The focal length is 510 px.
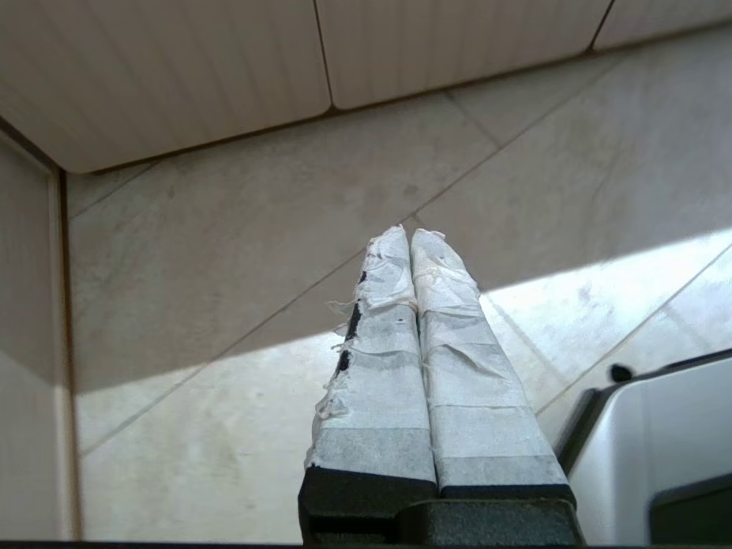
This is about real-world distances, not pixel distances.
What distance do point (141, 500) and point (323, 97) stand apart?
2.043 feet

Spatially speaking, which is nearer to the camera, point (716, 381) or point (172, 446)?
point (716, 381)

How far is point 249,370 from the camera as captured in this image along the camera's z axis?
729 mm

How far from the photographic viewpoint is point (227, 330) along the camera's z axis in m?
0.749

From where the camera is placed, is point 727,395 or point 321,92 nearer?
point 727,395

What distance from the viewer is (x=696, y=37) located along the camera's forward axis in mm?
878

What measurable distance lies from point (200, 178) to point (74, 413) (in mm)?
398

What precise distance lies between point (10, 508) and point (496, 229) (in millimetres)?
721

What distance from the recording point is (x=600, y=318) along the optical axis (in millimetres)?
731

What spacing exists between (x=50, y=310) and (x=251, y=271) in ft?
0.954

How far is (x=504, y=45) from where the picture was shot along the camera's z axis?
76.9cm

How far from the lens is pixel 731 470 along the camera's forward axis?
0.431 meters

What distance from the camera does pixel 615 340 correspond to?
720 millimetres

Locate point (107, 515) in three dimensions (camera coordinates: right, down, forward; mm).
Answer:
(-344, 321, 674)

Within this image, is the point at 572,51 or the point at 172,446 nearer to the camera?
the point at 172,446

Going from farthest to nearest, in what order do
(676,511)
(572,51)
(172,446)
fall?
(572,51)
(172,446)
(676,511)

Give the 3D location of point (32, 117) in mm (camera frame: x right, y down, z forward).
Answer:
(-434, -205, 661)

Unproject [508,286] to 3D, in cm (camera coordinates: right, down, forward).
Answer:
(20.8, 1.7, 75.4)

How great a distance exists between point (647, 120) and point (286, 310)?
0.655m

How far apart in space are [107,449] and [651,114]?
975 millimetres

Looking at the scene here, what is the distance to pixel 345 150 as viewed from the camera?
83.9cm

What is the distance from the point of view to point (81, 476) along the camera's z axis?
2.271 feet

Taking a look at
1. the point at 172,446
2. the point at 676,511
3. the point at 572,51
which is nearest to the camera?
the point at 676,511
